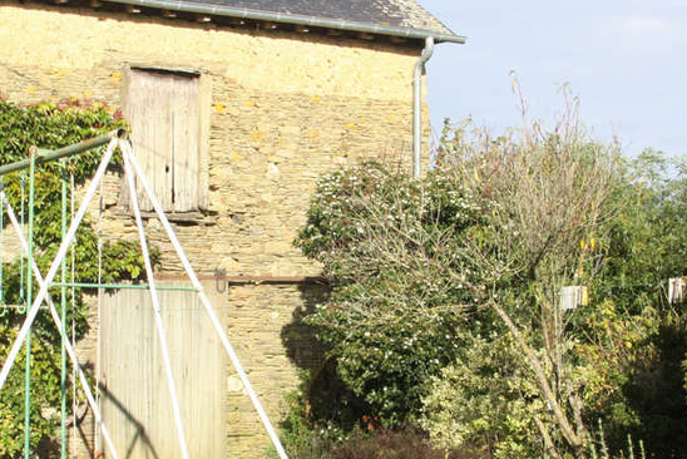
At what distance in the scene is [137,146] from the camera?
42.2 feet

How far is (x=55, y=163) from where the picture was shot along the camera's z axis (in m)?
12.2

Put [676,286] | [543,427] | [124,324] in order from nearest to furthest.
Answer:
[543,427], [676,286], [124,324]

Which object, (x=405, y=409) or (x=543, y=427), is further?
(x=405, y=409)

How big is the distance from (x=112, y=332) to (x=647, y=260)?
6.37 m

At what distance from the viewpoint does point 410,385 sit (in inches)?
447

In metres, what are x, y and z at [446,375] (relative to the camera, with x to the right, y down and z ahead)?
(0.87, 1.24, 10.44)

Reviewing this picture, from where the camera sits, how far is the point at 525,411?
921 centimetres

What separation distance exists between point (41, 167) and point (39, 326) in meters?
1.57

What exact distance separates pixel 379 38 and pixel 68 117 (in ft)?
12.3

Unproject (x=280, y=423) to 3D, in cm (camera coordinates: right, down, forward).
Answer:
(-69, 211, 1332)

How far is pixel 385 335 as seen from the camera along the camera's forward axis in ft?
36.7

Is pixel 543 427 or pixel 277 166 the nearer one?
pixel 543 427

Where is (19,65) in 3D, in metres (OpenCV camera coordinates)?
(-3.23, -1.62, 12.32)

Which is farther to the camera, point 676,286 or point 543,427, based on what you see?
point 676,286

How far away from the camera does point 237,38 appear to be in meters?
13.4

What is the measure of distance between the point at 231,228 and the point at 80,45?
8.08 ft

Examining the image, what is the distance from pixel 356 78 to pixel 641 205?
6.33 m

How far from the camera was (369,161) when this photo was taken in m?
12.9

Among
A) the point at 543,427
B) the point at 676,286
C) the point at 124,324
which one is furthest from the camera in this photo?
the point at 124,324

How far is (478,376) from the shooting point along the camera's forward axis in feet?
33.2

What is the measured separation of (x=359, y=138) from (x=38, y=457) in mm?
4930

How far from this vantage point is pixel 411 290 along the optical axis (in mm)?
10952
